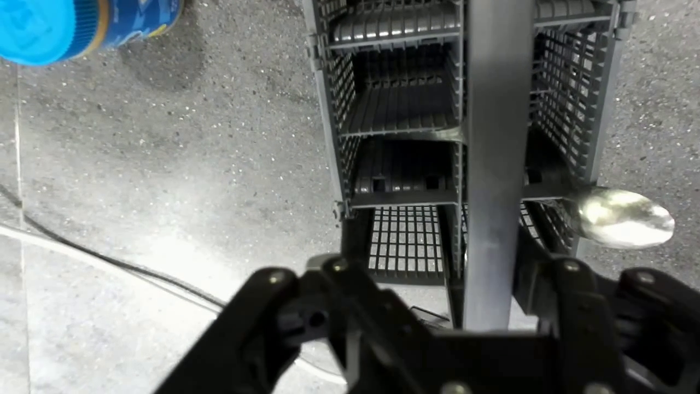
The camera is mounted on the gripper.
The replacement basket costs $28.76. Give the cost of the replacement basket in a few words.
$28.76
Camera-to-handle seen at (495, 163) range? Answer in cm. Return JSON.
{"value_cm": 12.4}
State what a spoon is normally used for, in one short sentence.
It is normally used for eating, stirring or serving food.
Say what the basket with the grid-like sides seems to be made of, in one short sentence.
It seems to be made of plastic.
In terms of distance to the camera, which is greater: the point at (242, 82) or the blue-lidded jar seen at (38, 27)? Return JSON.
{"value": "point at (242, 82)"}
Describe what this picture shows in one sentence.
A black robotic gripper is positioned over a dark grey compartmented basket with a shiny metal spoon at its right side, on a speckled grey surface with a blue-lidded container at the upper left and cables at the lower left.
